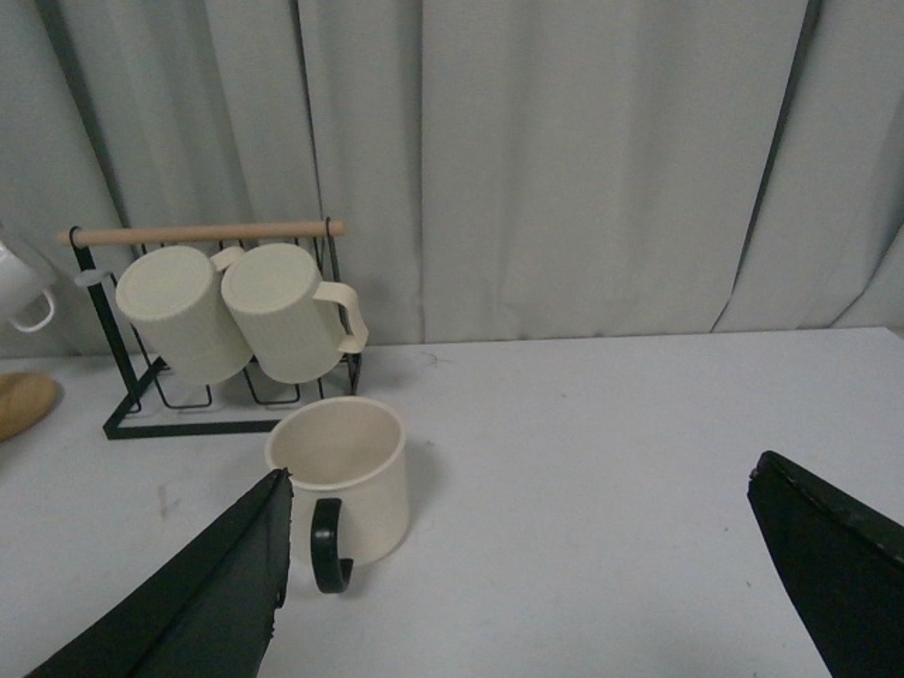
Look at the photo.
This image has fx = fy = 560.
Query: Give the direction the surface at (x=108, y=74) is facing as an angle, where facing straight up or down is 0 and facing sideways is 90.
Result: approx. 85°
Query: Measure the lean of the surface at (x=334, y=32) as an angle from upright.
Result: approx. 4°
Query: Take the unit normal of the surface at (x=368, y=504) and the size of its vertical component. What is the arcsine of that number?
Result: approx. 8°
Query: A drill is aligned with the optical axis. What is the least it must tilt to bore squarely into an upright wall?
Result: approx. 30°
